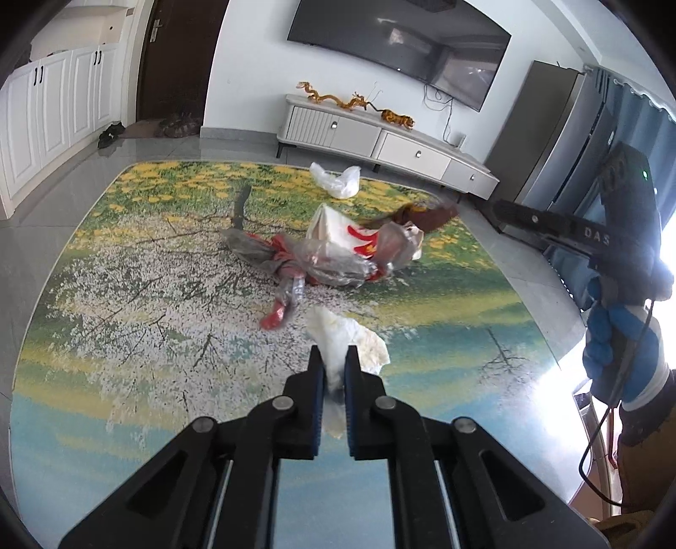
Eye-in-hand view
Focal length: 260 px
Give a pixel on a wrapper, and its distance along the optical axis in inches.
(423, 213), 9.8 inches
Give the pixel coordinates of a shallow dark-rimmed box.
There isn't a shallow dark-rimmed box in this view.
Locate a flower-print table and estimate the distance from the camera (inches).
(127, 296), 6.2 inches
